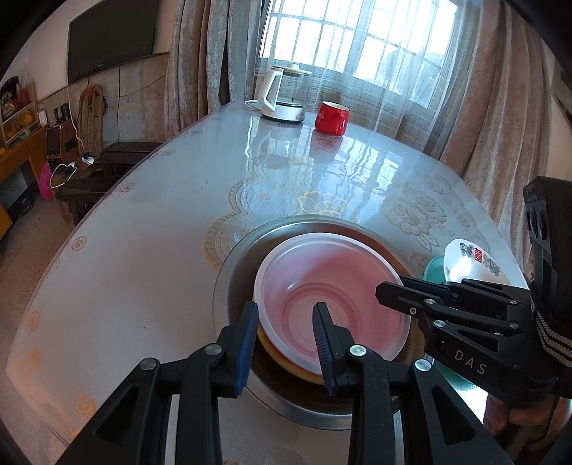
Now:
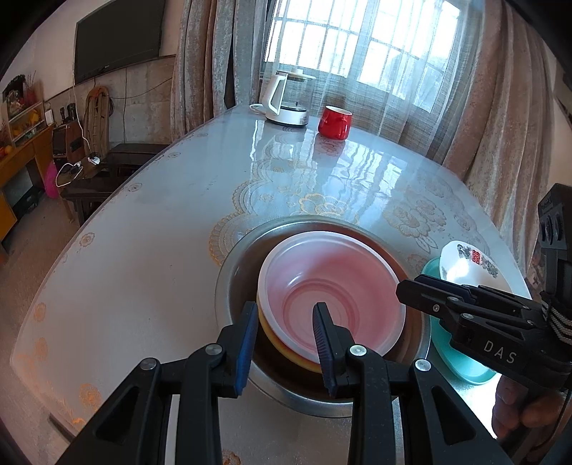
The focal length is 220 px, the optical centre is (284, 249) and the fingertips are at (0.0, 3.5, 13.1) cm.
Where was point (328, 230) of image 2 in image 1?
[329, 231]
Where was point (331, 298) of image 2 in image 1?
[331, 302]
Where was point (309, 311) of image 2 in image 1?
[308, 314]
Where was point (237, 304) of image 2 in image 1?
[235, 308]
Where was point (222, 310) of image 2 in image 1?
[220, 315]
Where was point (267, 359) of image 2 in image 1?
[266, 368]
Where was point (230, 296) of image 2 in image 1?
[228, 300]
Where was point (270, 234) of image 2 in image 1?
[269, 236]
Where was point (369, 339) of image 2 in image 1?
[374, 344]
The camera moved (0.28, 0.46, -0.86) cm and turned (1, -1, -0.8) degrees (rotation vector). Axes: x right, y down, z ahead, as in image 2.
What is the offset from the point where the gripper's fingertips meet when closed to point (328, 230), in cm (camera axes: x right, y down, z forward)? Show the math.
Match in image 1: (329, 231)
Lens distortion: small
Without the rotation = (329, 231) rotated by (-1, 1, 0.8) degrees = (333, 235)
Shift in x = 333 - 328 = 5 px, too small to triangulate
Depth by eye ≈ 21.4 cm
Right of the camera = (x - centre x) · depth / focal length = (328 - 284) · 21.4 / 220 = 4.3 cm
Down from the camera = (y - centre y) · depth / focal length = (230 - 249) · 21.4 / 220 = -1.8 cm
Offset = (right, down, depth) - fingertips = (4.3, -1.8, 21.4) - (0.0, 3.5, 13.1) = (4.3, -5.3, 8.3) cm
If I closed now, would that point be between the fingertips? no
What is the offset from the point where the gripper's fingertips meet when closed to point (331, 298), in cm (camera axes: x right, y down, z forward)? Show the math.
Match in image 1: (331, 302)
Lens distortion: small
Without the rotation = (331, 302) rotated by (-1, 1, 0.8) degrees = (334, 307)
Shift in y = 307 - 298 = 9 px, too small to triangulate
Depth by eye ≈ 20.5 cm
Right of the camera ≈ 4.5 cm
Down from the camera ≈ 4.7 cm
Offset = (right, down, depth) - fingertips = (4.5, 4.7, 20.5) - (0.0, 3.5, 13.1) = (4.5, 1.2, 7.4) cm
If I closed now, would that point be between the fingertips? no
